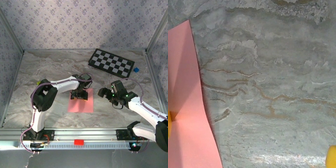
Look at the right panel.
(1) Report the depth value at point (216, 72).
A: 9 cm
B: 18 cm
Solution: B
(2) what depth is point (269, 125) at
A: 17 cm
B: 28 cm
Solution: A
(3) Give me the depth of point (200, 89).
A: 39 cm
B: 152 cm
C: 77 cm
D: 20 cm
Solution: D
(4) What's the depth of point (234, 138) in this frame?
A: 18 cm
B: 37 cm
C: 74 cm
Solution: A
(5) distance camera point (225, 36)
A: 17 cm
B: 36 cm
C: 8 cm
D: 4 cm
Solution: A
